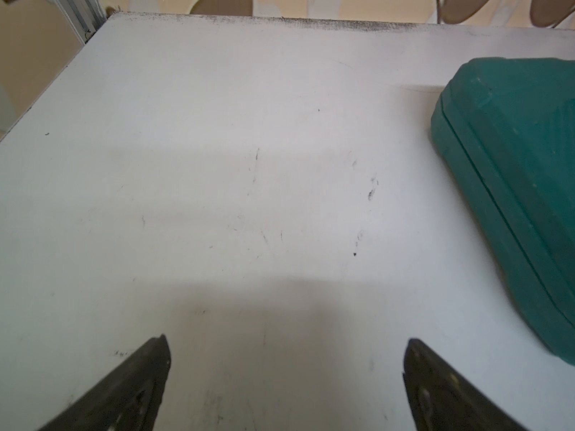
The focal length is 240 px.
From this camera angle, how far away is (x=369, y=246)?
16.6cm

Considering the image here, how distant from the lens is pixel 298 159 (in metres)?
0.205

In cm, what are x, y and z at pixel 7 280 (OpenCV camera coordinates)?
(-17.5, 3.8, 14.7)

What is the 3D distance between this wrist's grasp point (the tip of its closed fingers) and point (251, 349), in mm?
49

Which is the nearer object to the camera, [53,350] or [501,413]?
[501,413]

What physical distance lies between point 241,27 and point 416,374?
404mm

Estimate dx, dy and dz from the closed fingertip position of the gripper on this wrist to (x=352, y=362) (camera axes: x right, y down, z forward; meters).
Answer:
(0.037, 0.027, 0.038)

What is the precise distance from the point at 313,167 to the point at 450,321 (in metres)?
0.134

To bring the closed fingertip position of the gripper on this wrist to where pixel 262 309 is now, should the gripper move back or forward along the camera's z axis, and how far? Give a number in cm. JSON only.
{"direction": "forward", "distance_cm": 5.1}

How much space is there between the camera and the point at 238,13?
0.356m

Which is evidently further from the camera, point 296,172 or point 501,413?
point 296,172

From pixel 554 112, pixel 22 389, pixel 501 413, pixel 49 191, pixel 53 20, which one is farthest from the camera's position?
pixel 53 20

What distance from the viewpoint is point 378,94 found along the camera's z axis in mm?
256

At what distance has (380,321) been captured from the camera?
0.144m

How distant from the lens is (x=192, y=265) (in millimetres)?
157

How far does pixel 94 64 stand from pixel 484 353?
1.436 feet

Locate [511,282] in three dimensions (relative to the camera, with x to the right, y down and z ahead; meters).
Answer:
(0.140, 0.039, 0.153)

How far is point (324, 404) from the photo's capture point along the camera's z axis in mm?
125

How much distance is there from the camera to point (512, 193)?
5.89 inches

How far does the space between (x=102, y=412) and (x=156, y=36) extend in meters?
0.391

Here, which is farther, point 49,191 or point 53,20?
point 53,20

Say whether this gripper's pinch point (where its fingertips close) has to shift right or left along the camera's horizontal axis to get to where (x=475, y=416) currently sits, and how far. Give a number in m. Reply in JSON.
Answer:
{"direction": "right", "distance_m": 0.049}

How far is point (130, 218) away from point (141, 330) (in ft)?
0.248

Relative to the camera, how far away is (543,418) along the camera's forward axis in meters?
0.123

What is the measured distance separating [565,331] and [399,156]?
0.463 ft

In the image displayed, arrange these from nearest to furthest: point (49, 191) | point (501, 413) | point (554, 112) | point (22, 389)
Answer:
point (501, 413) < point (22, 389) < point (554, 112) < point (49, 191)

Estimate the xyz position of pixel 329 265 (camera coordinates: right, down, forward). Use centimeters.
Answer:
(2.8, 3.1, 16.1)
